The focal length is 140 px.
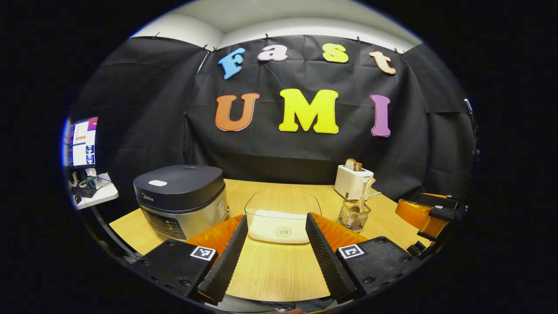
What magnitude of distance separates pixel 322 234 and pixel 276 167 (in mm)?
706

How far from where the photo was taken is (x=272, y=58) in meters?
0.716

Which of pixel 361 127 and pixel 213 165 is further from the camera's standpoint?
pixel 213 165

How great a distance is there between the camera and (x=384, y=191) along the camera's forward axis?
621 mm

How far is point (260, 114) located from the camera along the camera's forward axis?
78.3 cm

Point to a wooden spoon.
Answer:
[362, 196]

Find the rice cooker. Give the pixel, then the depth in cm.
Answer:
(183, 200), 19.4 cm

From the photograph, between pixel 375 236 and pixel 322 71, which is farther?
pixel 322 71

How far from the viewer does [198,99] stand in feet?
2.667

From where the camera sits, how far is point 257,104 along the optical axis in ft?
2.574

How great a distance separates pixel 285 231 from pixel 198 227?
19.2cm

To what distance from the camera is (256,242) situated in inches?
11.12

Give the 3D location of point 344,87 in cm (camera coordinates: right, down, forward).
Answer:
(38.0, -46.6, 63.4)

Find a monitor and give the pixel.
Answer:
[80,141]

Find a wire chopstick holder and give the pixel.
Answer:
[353, 216]

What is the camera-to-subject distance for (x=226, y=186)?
728 millimetres

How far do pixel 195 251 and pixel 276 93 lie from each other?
85.7cm

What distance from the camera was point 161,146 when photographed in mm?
696

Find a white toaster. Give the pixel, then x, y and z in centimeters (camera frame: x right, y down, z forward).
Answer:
(352, 180), at (31.6, 10.8, 52.3)

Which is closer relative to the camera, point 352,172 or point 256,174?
point 352,172

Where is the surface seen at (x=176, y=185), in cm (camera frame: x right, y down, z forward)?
(-20.5, 6.2, 21.8)

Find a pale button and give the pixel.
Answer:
(157, 182)

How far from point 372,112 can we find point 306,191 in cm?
62.8
